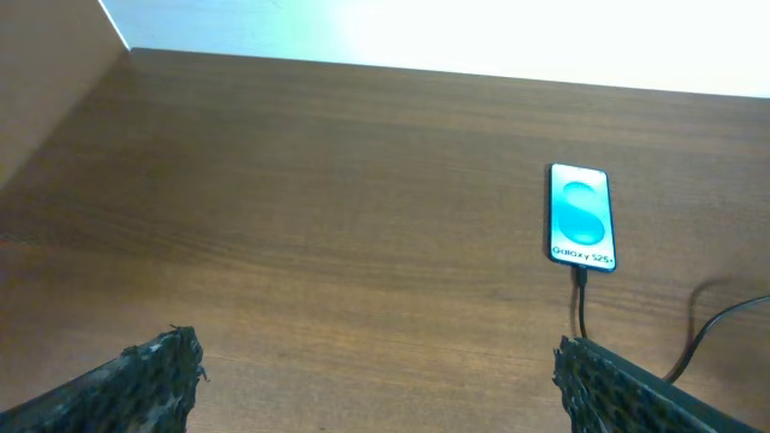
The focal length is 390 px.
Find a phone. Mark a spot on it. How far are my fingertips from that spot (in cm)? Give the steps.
Where the fingertips would meet: at (381, 355), depth ~ 9.5 cm
Phone: at (581, 247), depth ~ 46.5 cm
Ahead = object depth - fingertip depth = 46.5 - 9.5 = 37.0 cm
Right of the fingertips ~ 23.5 cm
Down from the fingertips ~ 0.2 cm
Distance = sqrt(ahead**2 + right**2 + down**2) = sqrt(37.0**2 + 23.5**2 + 0.2**2) = 43.8 cm
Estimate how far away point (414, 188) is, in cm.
52.7
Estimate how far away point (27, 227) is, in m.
0.488
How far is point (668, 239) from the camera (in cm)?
48.1
